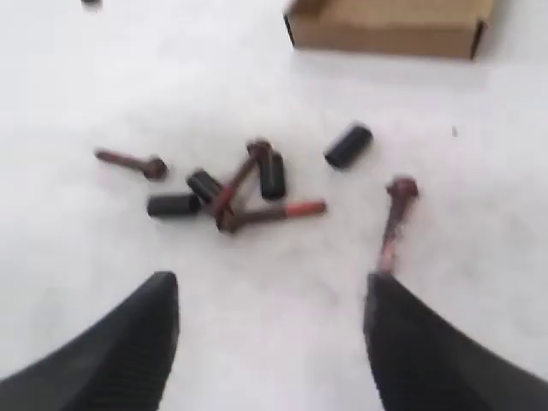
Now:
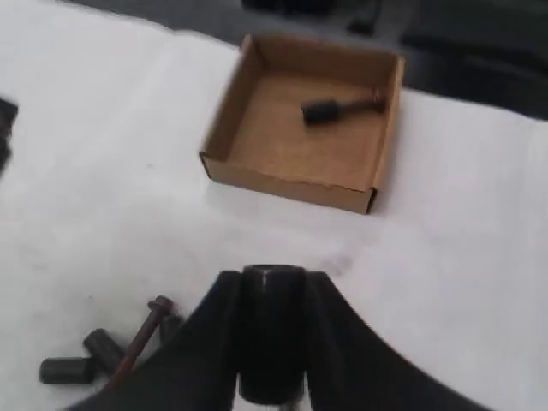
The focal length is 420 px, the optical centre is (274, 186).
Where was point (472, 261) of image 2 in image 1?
out of view
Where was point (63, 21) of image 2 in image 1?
out of view
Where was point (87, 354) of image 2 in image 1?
[189, 190]
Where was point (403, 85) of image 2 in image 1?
out of view
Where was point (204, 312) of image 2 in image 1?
on the gripper
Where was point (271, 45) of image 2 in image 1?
out of view
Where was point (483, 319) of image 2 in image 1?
out of view
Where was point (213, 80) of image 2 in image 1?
out of view
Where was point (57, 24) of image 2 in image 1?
out of view
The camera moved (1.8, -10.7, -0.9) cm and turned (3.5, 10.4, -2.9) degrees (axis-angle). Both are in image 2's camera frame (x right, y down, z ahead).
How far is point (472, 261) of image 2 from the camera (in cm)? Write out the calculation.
Match in image 1: out of view, so can't triangulate
Estimated depth: about 32.9 cm
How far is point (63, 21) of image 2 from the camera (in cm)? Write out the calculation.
Match in image 1: out of view, so can't triangulate
Estimated depth: about 53.6 cm
